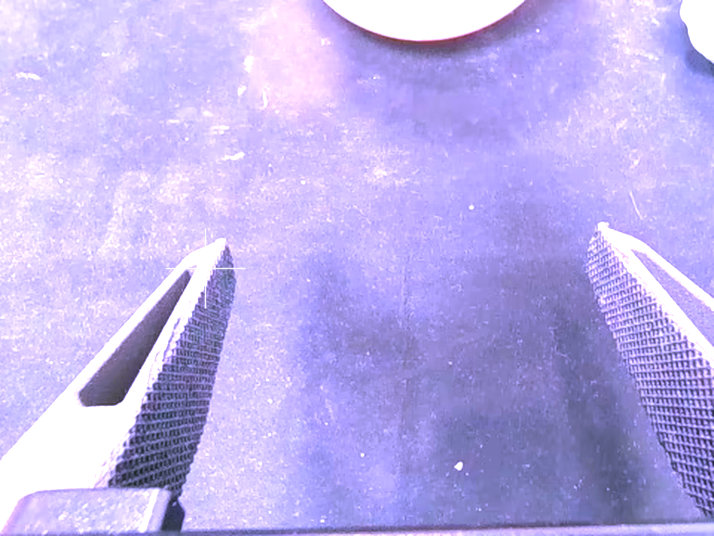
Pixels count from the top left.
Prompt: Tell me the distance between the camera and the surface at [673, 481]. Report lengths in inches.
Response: 6.5 in

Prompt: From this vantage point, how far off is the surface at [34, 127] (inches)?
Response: 9.1 in

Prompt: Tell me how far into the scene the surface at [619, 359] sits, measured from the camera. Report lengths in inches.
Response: 7.1 in

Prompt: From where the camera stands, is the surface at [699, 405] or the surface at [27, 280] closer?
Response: the surface at [699, 405]

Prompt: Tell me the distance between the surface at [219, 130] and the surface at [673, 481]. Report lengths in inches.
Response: 9.2 in

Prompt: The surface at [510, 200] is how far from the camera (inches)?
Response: 8.2 in

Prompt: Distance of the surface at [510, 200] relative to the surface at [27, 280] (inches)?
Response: 8.1 in

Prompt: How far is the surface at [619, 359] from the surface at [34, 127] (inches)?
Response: 10.9 in

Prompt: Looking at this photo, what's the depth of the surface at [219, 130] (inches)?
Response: 8.9 in

